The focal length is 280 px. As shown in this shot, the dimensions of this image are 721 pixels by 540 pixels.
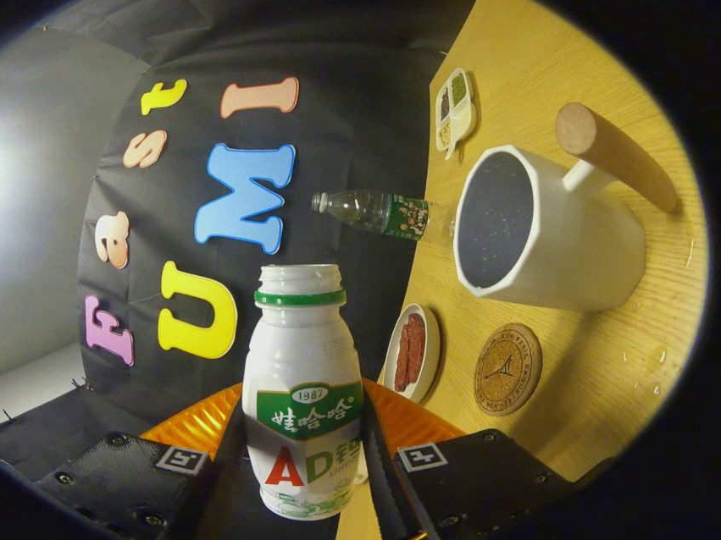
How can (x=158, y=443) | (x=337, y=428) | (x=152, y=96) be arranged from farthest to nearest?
(x=152, y=96) → (x=337, y=428) → (x=158, y=443)

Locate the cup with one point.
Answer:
(546, 235)

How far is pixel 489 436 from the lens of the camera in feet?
0.233

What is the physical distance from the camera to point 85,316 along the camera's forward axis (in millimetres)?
709

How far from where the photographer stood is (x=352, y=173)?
774 millimetres

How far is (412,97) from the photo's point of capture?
0.766 m

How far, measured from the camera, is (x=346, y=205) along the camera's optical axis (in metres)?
0.360

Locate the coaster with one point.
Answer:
[507, 368]

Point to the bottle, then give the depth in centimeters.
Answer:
[303,398], 9.3 centimeters

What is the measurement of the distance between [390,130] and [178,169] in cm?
71.9

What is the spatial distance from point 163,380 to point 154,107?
49.25 inches

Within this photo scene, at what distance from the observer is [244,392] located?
10.0 cm

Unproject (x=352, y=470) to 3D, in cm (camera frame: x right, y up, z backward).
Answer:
(0.3, -11.9, -10.9)

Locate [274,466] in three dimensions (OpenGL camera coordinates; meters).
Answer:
(-0.032, -0.100, -0.088)

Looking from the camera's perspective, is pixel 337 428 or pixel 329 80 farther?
pixel 329 80

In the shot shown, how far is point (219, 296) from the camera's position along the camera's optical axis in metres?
0.760

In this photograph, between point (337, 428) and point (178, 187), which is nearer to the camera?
point (337, 428)

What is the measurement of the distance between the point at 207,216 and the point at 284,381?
83.0 cm

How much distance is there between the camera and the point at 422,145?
2.560 feet

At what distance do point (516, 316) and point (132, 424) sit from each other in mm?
1382
